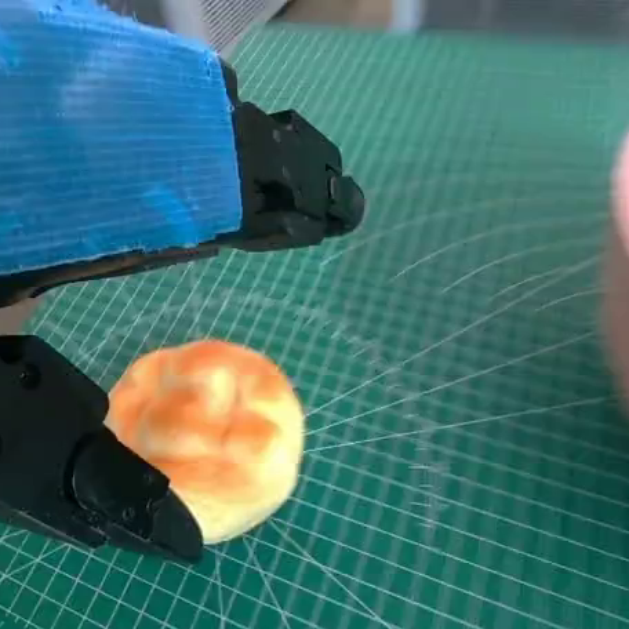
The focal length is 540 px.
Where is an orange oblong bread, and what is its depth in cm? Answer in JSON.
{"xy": [207, 410], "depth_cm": 17.9}
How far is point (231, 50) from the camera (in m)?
0.407
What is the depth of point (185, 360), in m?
0.195
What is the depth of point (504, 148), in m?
0.302
